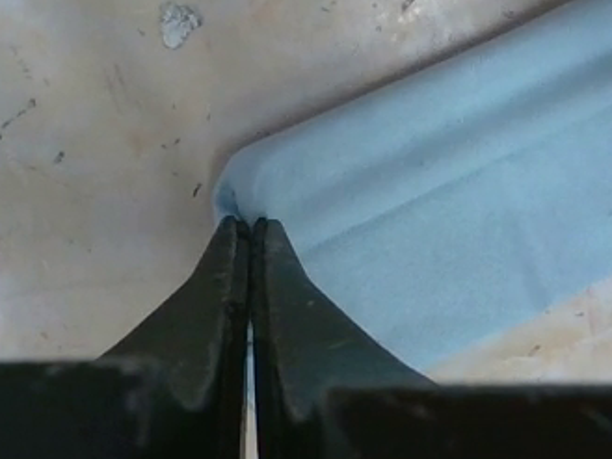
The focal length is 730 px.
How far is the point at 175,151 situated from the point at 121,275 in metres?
0.029

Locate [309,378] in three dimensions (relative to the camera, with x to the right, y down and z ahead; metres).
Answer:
(0.000, 0.015, 0.076)

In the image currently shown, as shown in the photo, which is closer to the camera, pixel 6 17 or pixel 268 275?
pixel 268 275

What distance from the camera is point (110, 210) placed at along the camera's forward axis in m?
0.148

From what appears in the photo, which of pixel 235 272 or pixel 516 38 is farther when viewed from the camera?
pixel 516 38

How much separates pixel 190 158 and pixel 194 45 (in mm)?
23

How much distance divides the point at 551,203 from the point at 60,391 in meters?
0.147

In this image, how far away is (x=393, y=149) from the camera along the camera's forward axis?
15.3 centimetres

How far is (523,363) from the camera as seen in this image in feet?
0.583

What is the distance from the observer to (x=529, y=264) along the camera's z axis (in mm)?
168

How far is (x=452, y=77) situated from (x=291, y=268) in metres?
0.060

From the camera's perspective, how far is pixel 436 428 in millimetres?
34

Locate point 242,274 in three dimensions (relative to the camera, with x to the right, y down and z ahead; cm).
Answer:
(-1.0, 0.7, 11.5)

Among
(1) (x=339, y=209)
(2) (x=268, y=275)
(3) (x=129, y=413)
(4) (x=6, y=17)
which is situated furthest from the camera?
(1) (x=339, y=209)

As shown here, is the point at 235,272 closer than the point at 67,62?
Yes

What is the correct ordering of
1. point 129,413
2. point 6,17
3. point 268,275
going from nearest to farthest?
1. point 129,413
2. point 268,275
3. point 6,17

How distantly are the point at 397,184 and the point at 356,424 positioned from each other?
12.4 centimetres

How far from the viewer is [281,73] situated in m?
0.147

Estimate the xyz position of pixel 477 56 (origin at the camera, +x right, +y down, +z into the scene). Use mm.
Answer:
(35, -36, 151)

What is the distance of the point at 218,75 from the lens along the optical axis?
145 mm

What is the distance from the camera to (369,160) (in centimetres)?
15.2

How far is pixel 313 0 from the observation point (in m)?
0.145

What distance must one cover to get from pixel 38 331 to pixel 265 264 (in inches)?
2.44
